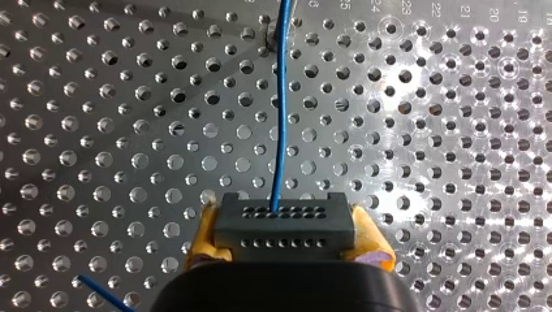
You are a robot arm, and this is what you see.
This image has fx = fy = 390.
Is the point at column 491, row 235 more than 50 cm from where the picture was taken?
no

What's the z-distance of the point at column 43, row 199 from the camera, in centimetres? Just the number.
22.4

Can you tell how far the point at column 297, row 190 is from the camera, in centimetres? Just the number.
23.9

Would the point at column 43, row 73 be more than 30 cm from the camera in this shot?
no

